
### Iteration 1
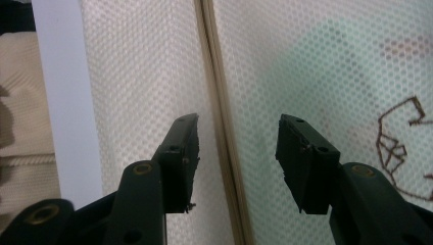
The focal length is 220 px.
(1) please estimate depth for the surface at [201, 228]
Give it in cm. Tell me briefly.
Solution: Roughly 14.3 cm from the viewpoint.

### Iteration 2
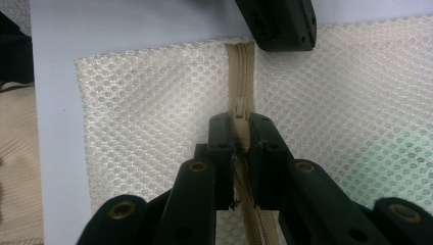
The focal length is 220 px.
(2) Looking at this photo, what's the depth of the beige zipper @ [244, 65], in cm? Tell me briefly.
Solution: About 11.9 cm from the camera.

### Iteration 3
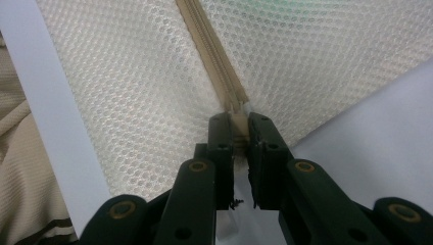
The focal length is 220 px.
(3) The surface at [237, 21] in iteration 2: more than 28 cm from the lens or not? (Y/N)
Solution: N
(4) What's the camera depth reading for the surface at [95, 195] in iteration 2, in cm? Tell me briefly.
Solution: The depth is 11.6 cm.
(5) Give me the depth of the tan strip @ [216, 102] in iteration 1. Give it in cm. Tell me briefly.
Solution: 14.6 cm from the camera.
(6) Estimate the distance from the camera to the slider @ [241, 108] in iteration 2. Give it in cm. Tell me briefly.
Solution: I'd estimate 10.0 cm.
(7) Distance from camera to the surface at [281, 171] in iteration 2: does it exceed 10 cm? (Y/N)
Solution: N
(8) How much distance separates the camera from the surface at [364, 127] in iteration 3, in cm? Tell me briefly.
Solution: 12.7 cm or so.
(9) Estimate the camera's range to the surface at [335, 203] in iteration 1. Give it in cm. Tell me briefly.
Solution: 7.1 cm or so.
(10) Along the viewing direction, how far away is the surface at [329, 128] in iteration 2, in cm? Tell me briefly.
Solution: Maybe 11.9 cm.
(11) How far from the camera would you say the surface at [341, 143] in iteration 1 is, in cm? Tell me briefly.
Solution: 14.2 cm from the camera.
